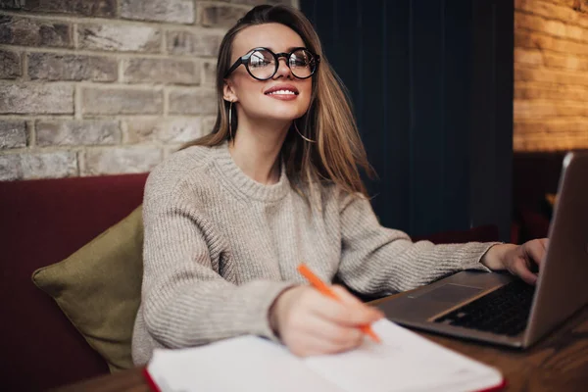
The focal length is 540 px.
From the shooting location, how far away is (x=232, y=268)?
4.29 ft

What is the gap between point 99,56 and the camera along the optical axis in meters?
1.75

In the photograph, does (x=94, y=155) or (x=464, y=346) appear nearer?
(x=464, y=346)

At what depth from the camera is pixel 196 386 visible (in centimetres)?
62

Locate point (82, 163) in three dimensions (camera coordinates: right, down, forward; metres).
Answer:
(-0.69, -0.11, 1.75)

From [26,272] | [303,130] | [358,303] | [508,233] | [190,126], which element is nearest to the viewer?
[358,303]

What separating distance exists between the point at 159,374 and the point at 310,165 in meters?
1.03

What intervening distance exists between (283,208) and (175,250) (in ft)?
1.65

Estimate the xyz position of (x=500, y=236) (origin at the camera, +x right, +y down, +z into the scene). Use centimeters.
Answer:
(91, 18, 236)

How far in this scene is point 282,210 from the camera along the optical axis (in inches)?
58.5

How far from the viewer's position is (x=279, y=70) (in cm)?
140

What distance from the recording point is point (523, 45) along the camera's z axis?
2.96 metres

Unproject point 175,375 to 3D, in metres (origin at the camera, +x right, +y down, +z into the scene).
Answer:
(-0.14, 0.21, 0.64)

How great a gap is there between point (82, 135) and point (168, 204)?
77 centimetres

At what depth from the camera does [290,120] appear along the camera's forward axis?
145cm

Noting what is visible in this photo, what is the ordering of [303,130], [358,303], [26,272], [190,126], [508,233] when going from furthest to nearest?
1. [508,233]
2. [190,126]
3. [303,130]
4. [26,272]
5. [358,303]

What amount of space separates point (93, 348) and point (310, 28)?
3.44 ft

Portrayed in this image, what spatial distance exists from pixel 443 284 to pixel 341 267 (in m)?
0.46

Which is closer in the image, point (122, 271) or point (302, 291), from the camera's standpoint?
point (302, 291)

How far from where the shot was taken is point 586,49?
10.8ft

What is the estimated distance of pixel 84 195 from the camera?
1451 millimetres

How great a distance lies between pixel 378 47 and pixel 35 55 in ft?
4.11

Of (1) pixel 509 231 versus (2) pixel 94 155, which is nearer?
(2) pixel 94 155
